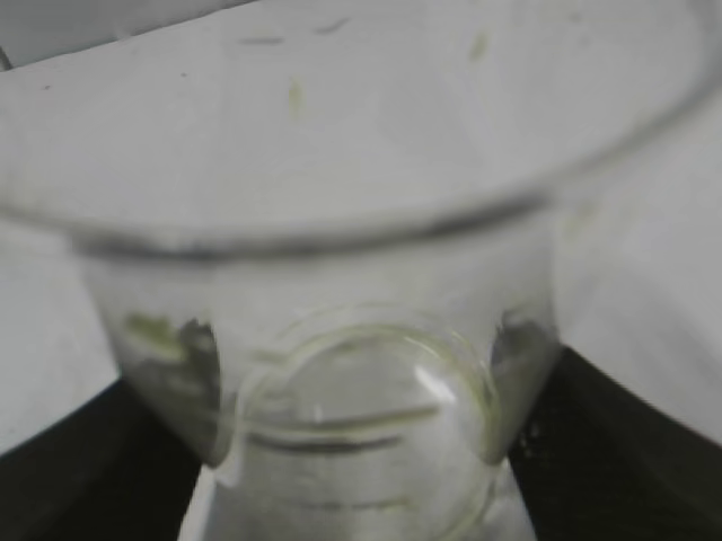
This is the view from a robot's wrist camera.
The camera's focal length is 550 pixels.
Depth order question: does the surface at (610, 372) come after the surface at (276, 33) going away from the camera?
no

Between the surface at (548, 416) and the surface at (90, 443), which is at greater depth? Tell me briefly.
That would be the surface at (548, 416).

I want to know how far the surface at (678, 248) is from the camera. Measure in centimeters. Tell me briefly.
13.8 cm or so.

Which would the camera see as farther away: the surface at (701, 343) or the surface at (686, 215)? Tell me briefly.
That would be the surface at (686, 215).

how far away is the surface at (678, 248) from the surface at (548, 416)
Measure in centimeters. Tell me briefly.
About 7.0 cm apart.

